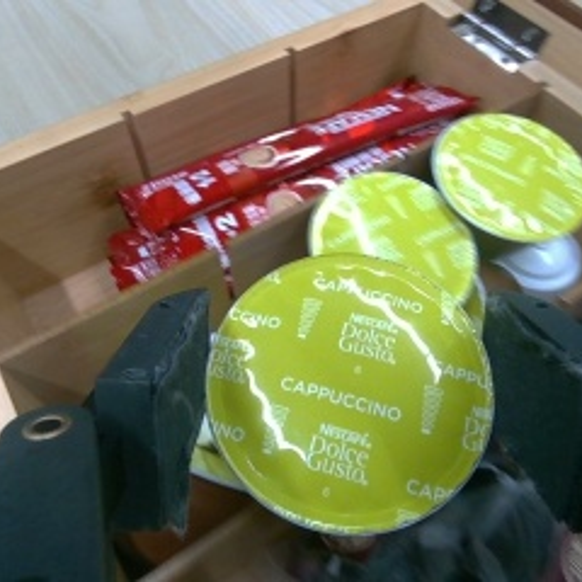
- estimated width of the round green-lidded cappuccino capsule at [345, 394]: 0.043 metres
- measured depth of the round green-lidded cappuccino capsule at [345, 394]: 0.079 metres
